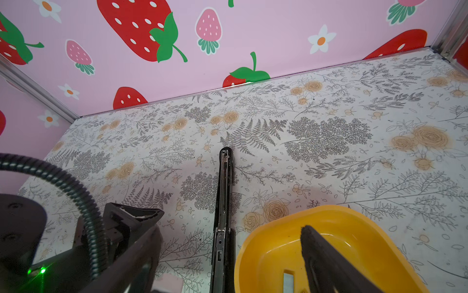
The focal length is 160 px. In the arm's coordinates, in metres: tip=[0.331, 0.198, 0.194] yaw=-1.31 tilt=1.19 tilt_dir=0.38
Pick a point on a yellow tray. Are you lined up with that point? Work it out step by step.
Yellow tray: pixel (270, 254)
Spot straight below the gripper: (265, 268)
Offset right in the image ≈ 0.010 m
Offset up in the image ≈ 0.014 m
Image right, in the arm's axes = (cos(yaw), sin(yaw)) = (cos(-1.31), sin(-1.31)) = (0.258, -0.966)
Image up, in the arm's axes = (-sin(yaw), cos(yaw)) = (0.966, 0.258)
Move = offset right · image right + offset up · image up = 0.010 · (0.258, -0.966) + 0.014 · (0.966, 0.258) = (0.016, -0.006) m
Goal = tip + move = (0.331, 0.198) + (0.016, -0.006) = (0.347, 0.192) m
Length of the move = √(0.016² + (-0.006)²) = 0.017 m
Lined up (within 0.02 m)? 0.017 < 0.02, so yes
